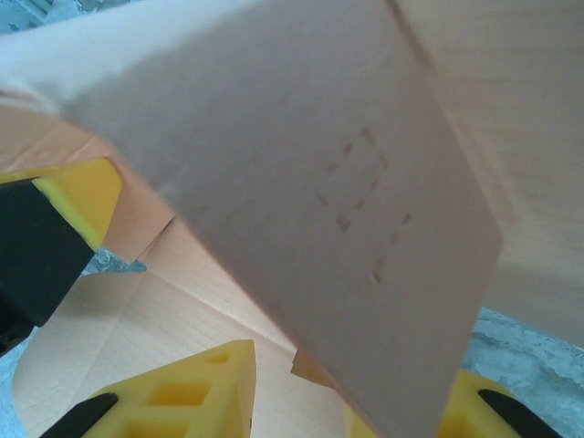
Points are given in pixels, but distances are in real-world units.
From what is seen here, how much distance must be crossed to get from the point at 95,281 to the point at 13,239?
0.087 metres

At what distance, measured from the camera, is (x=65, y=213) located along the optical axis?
0.136m

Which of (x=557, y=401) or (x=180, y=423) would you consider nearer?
(x=180, y=423)

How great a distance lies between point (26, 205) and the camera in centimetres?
12.6

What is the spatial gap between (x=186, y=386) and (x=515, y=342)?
0.496 ft

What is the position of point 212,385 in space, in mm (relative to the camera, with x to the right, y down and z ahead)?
(-16, 32, 69)

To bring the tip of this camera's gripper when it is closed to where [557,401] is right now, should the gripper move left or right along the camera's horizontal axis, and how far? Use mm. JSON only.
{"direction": "right", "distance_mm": 108}

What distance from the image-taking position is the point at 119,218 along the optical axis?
16.9cm

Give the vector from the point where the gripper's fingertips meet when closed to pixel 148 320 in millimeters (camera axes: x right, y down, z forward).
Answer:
(-74, 15, 84)

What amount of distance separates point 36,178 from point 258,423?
5.19 inches

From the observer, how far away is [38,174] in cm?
13.7

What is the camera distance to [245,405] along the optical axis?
80 millimetres

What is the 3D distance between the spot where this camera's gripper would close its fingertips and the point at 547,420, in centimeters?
12.5

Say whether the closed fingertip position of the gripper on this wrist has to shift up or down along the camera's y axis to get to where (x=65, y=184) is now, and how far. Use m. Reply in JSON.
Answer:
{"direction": "up", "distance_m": 0.049}

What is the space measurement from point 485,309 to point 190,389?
148 mm

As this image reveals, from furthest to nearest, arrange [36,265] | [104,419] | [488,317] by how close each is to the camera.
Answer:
1. [488,317]
2. [36,265]
3. [104,419]

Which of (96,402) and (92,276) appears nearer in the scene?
(96,402)

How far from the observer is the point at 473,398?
0.061 meters

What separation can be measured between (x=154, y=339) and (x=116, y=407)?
0.118 metres

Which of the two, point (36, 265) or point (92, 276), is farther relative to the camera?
point (92, 276)

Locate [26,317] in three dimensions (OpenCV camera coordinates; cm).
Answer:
(-10.2, 3.7, 13.5)

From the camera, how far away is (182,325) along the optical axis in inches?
6.60

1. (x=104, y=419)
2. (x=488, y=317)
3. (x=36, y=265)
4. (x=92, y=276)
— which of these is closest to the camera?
(x=104, y=419)

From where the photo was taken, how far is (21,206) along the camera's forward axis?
125 mm

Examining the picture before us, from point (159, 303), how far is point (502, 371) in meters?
0.165

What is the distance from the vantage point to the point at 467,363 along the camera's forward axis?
0.540 feet

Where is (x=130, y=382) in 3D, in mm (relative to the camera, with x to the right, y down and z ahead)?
(-32, 32, 69)
